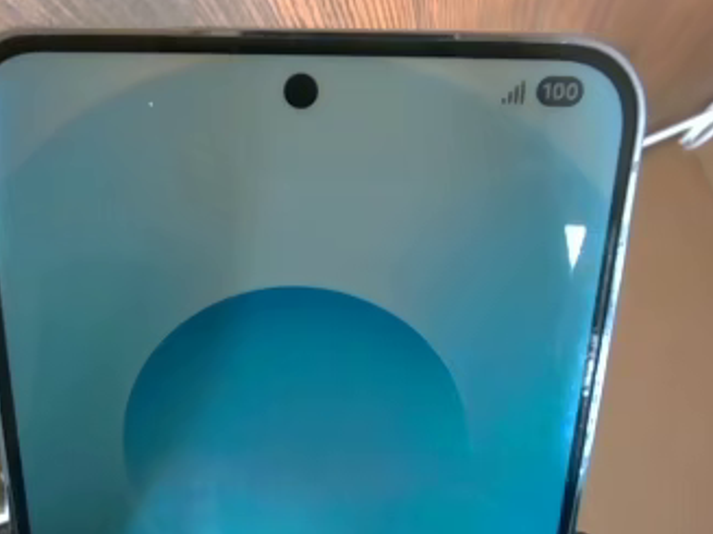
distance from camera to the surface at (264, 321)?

Approximately 0.078 m.

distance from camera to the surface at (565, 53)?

Approximately 0.073 m.

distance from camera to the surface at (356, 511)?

Approximately 0.084 m.

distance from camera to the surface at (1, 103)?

Approximately 0.071 m.

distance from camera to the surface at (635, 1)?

Approximately 0.415 m.

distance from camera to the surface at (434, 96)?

Approximately 0.073 m.

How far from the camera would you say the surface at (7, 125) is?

Approximately 0.071 m.

